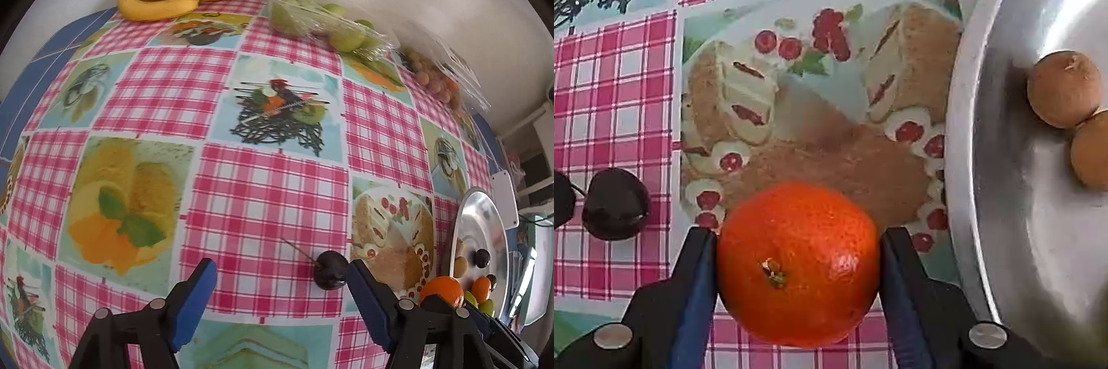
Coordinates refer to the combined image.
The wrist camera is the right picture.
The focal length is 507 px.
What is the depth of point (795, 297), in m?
0.104
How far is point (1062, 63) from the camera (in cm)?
14.5
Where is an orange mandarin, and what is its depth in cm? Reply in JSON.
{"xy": [798, 276], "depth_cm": 10.4}
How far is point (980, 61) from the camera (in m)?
0.141
